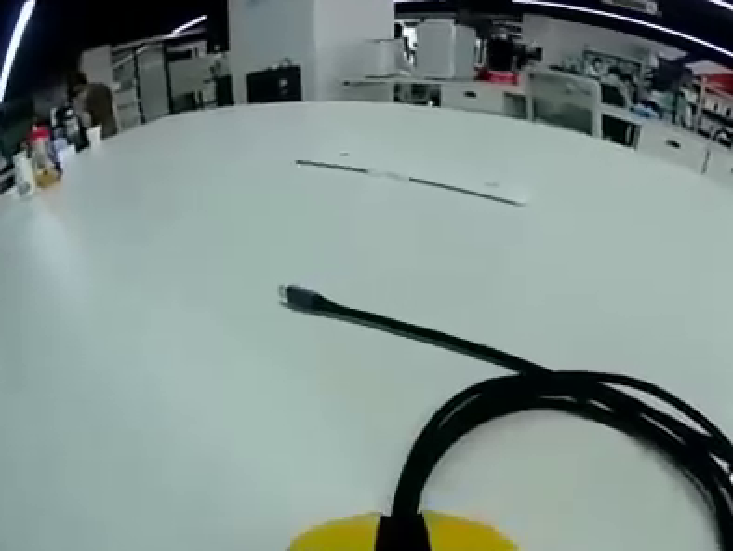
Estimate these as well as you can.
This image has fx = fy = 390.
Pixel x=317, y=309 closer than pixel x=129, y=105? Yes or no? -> yes
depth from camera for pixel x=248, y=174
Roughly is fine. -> Around 488 mm.
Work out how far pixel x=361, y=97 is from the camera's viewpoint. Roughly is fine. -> Maybe 3076 mm.
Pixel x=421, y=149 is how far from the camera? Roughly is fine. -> About 529 mm.
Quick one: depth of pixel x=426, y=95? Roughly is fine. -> It's about 2856 mm away.
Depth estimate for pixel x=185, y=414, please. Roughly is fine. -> 159 mm.
